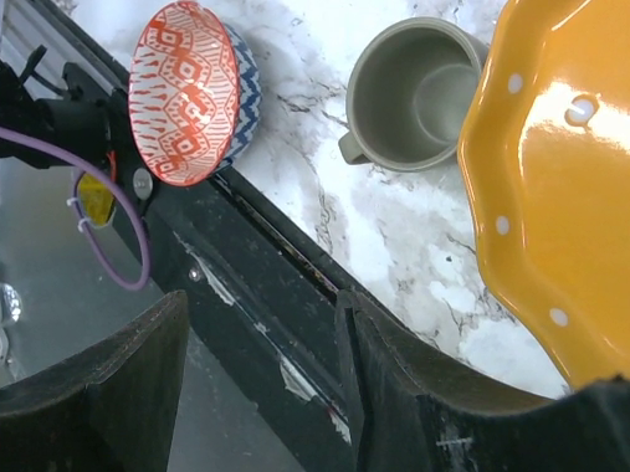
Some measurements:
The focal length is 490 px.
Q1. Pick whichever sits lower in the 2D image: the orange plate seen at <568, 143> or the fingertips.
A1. the fingertips

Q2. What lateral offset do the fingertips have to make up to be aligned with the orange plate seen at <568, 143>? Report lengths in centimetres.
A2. right: 11.0 centimetres

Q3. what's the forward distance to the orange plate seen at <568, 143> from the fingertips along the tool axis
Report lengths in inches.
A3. about 2.3 inches

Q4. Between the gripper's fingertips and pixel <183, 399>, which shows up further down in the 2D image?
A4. pixel <183, 399>

